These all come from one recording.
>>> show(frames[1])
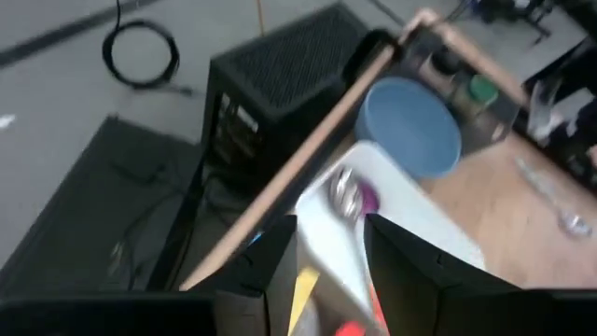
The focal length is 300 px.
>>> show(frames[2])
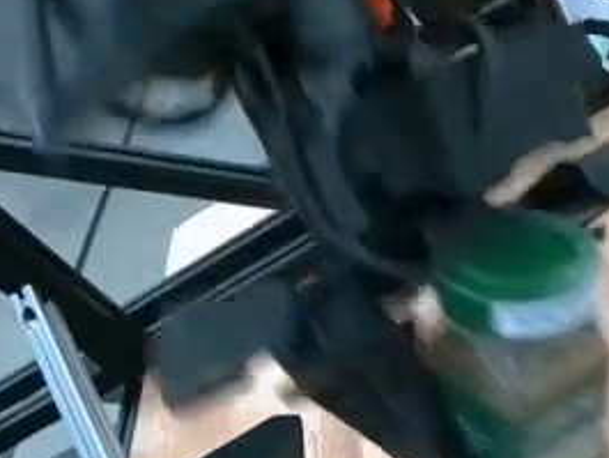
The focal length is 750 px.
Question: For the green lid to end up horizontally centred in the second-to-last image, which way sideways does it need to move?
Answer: left

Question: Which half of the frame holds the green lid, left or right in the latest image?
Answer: right

